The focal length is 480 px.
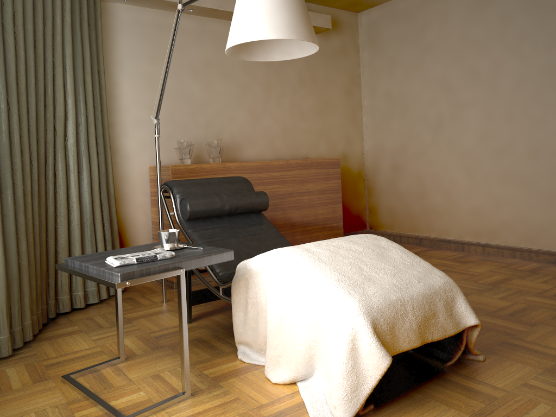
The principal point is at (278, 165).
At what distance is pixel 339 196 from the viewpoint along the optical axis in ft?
14.5

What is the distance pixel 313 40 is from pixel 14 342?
6.74ft

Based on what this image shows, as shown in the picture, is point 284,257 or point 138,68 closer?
point 284,257

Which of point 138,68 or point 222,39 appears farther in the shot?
point 222,39

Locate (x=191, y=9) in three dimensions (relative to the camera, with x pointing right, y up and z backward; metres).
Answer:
(-0.71, 1.28, -3.93)

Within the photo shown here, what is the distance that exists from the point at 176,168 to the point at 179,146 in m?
0.24

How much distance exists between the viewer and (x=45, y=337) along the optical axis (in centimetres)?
257

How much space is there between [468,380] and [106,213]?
8.05 feet

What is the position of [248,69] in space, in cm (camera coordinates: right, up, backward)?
(-27, 88, -440)

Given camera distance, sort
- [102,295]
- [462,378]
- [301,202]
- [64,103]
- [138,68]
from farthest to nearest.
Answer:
1. [301,202]
2. [138,68]
3. [102,295]
4. [64,103]
5. [462,378]

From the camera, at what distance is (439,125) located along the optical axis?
4488 mm

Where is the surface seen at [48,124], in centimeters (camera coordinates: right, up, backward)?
(-136, 24, -284)

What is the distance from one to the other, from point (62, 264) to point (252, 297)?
0.82 metres

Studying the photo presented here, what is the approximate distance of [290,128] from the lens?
467 cm

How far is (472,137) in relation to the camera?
13.8 feet

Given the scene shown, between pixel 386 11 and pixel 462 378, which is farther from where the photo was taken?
pixel 386 11

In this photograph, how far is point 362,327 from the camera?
63.9 inches

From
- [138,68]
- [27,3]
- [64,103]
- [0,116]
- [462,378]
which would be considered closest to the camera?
[462,378]

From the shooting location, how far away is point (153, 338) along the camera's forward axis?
248 centimetres

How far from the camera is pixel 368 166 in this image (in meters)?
5.22

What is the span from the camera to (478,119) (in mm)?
4168

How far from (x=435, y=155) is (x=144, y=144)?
2650 millimetres

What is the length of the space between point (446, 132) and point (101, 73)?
3013mm
